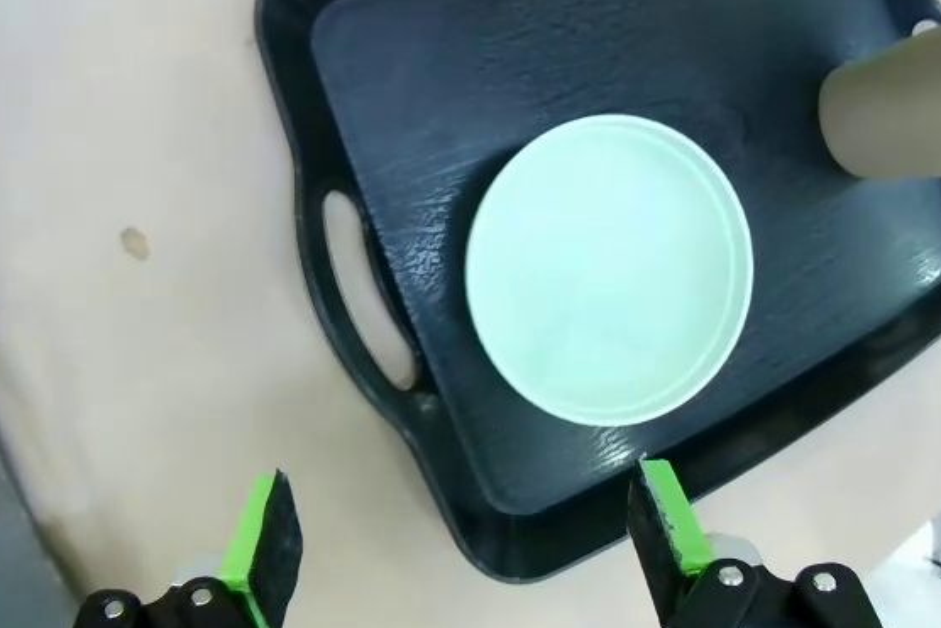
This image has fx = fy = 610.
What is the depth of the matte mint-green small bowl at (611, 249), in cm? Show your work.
True size: about 11.3 cm
Opposite edges: (609, 115), (609, 424)
Apparent size = 424 - 115 = 309 px
Depth = focal length * true size / apparent size = 610 * 11.3 / 309 = 22.3 cm
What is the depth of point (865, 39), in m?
0.310
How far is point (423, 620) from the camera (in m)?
0.271
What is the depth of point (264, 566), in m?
0.108
